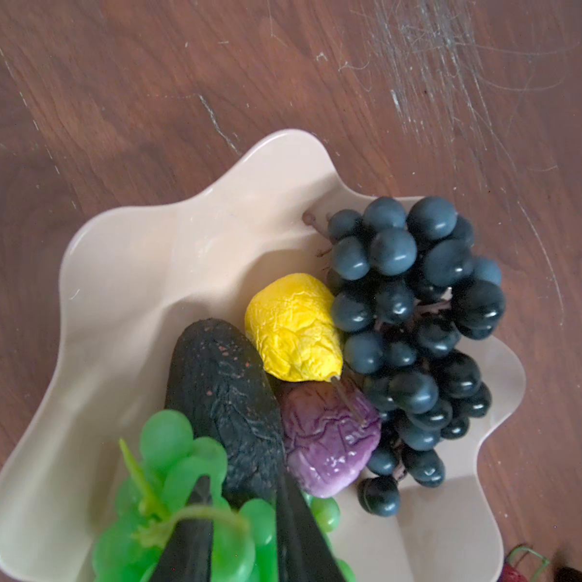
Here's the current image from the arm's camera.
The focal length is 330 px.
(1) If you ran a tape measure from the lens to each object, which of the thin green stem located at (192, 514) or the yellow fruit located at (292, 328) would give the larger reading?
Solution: The yellow fruit
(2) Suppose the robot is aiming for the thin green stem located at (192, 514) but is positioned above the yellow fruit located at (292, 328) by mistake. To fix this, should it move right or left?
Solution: Left
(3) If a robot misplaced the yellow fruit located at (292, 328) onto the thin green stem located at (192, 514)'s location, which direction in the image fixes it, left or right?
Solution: Right
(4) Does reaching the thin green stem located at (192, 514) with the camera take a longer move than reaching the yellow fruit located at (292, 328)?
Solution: No
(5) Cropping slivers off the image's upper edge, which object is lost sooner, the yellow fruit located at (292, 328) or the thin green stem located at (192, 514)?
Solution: The yellow fruit
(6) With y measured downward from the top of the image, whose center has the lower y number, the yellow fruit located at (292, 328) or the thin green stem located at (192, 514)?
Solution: The yellow fruit
